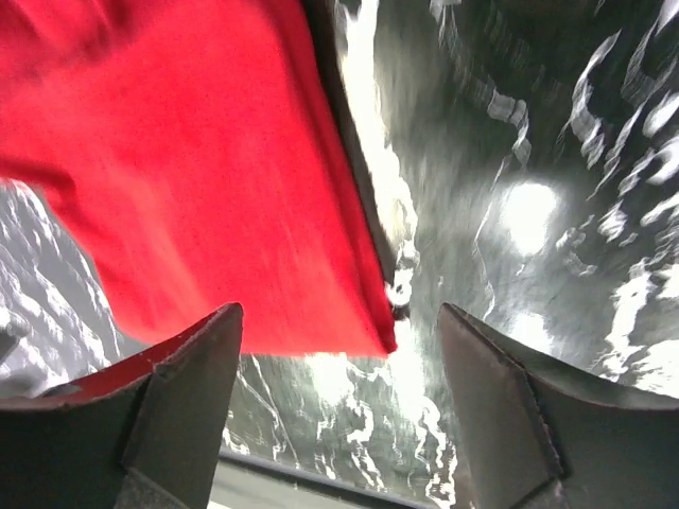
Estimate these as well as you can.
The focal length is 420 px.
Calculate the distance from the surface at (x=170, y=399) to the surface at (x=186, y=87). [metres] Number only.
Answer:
0.13
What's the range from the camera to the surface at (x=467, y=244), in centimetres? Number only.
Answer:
20
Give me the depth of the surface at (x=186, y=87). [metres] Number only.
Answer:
0.17
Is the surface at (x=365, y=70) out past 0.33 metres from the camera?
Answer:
No
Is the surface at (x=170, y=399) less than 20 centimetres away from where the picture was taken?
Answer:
Yes
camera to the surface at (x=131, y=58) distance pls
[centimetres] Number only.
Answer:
18
